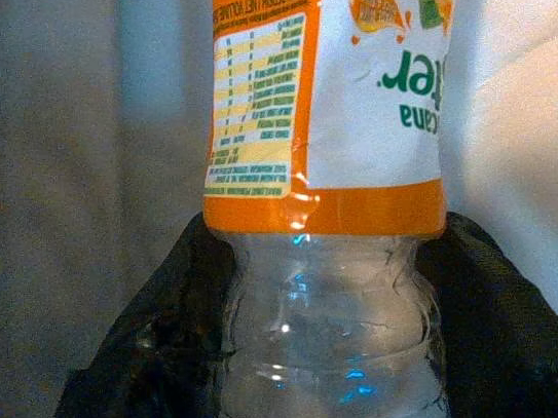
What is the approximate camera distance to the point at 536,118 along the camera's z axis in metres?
0.09

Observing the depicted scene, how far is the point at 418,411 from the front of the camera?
7.3cm

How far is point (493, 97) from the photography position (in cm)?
9.1

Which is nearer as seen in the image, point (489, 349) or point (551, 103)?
point (489, 349)

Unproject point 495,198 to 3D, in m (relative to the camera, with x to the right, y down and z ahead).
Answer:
(0.048, -0.002, 0.091)

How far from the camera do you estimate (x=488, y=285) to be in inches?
2.55

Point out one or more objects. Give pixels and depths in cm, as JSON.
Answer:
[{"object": "orange-labelled plastic bottle", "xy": [321, 158], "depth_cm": 6.5}]

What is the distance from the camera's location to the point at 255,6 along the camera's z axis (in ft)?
0.22

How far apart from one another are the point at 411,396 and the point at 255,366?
0.03 metres

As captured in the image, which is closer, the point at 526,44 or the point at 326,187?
the point at 326,187

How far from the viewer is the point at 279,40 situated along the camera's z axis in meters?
0.07

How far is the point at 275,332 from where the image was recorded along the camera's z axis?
7.4 centimetres

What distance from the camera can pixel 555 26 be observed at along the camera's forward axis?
0.282 feet

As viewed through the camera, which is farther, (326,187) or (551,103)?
(551,103)

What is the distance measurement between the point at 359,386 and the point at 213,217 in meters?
0.04

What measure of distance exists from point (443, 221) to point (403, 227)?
10 millimetres

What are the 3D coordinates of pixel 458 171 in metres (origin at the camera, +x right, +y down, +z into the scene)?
(0.042, -0.009, 0.095)
